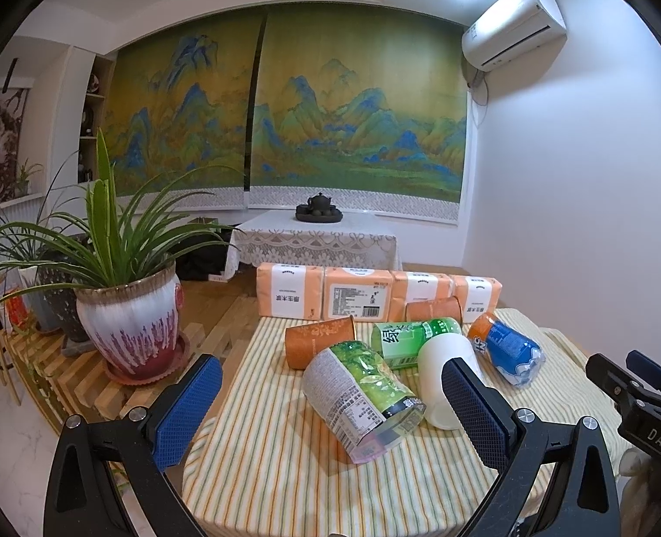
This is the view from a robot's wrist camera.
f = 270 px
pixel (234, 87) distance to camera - 4.9 ft.
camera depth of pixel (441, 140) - 5.3 ft.
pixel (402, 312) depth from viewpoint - 1.5 ft.
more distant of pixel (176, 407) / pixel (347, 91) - Pixel (347, 91).
